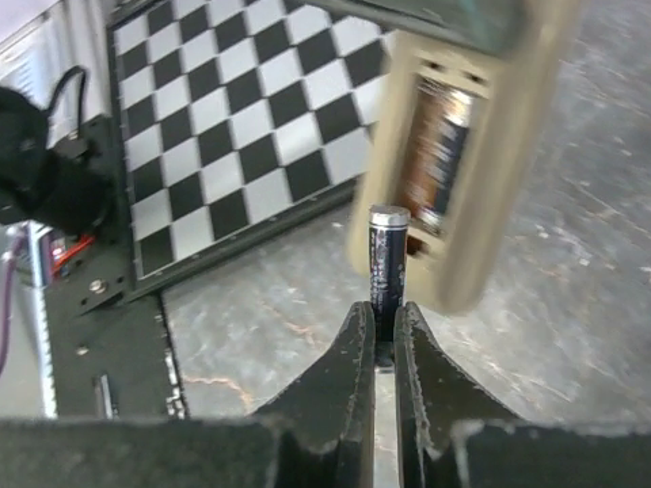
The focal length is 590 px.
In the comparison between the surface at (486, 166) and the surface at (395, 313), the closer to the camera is the surface at (395, 313).
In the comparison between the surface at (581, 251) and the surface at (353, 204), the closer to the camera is the surface at (581, 251).
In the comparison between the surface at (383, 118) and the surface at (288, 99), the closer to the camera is the surface at (383, 118).
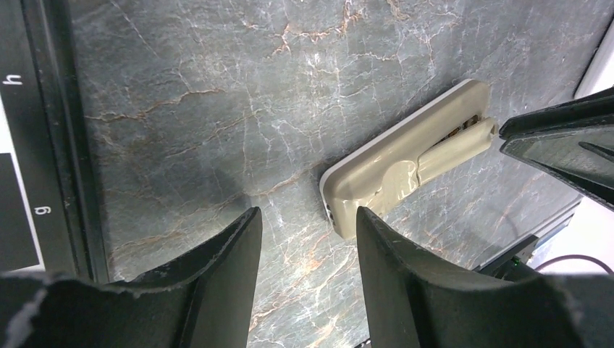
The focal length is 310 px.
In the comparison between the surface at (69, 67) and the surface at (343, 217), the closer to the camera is the surface at (69, 67).
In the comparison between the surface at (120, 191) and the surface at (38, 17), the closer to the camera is the surface at (38, 17).
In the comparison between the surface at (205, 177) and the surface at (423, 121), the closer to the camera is the surface at (205, 177).
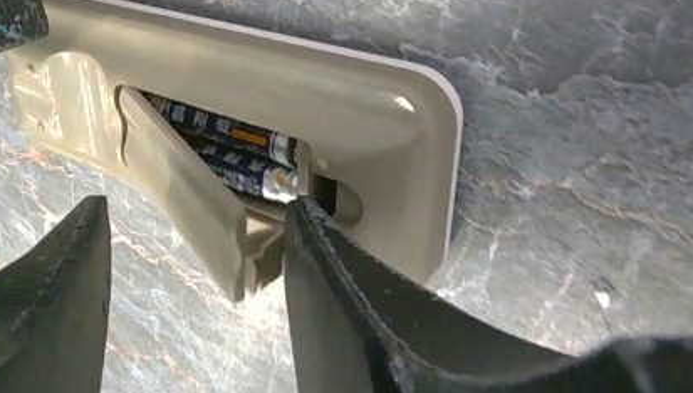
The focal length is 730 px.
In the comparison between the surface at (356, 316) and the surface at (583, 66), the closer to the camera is the surface at (356, 316).
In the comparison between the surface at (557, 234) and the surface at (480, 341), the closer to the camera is the surface at (480, 341).
